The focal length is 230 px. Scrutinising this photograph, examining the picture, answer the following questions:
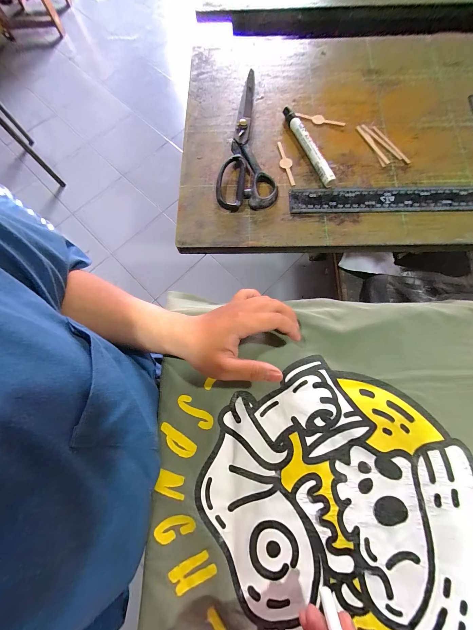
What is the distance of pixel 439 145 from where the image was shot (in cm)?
34.0

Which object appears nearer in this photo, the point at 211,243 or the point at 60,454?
the point at 60,454

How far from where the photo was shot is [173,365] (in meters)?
0.261

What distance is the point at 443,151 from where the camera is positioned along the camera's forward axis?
0.337 m

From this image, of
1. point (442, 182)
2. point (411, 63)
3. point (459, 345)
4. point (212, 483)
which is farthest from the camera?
point (411, 63)

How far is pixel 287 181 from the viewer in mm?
331

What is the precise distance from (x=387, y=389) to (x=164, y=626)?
0.303 meters

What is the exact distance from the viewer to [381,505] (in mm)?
223

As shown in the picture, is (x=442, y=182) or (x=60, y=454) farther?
(x=442, y=182)

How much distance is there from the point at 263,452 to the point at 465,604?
214mm

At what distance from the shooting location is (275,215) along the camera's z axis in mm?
314

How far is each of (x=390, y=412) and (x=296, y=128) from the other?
40.2 cm

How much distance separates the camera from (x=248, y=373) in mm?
205

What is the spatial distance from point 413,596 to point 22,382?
1.182 feet

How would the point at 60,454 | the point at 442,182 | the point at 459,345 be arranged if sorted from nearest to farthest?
1. the point at 60,454
2. the point at 459,345
3. the point at 442,182

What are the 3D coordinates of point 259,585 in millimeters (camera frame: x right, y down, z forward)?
(21, 244, 207)

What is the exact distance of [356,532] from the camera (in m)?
0.218

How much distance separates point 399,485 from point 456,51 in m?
0.681

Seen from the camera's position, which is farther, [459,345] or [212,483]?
[459,345]

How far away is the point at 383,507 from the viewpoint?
0.222m

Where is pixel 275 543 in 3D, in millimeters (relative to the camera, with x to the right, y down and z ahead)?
(37, 216, 217)

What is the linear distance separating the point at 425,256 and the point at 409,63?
67.7 centimetres

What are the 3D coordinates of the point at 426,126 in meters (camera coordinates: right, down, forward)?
(0.294, -0.292, 0.354)
